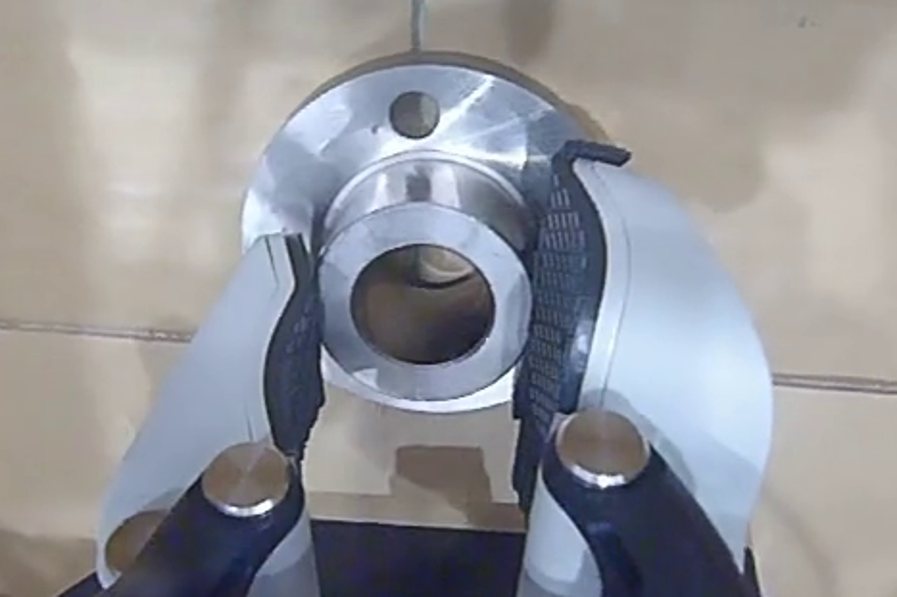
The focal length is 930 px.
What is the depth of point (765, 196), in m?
0.13
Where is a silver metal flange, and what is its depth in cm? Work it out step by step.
Location: (410, 173)
Endpoints: (351, 388), (446, 55)
Apparent span = sqrt((446 - 351)^2 + (388 - 55)^2) = 346 px
Actual span: about 4.6 cm
Distance = focal length * actual span / apparent span = 930 * 4.6 / 346 = 12.4 cm
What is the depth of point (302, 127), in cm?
12.6
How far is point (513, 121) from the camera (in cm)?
12.3
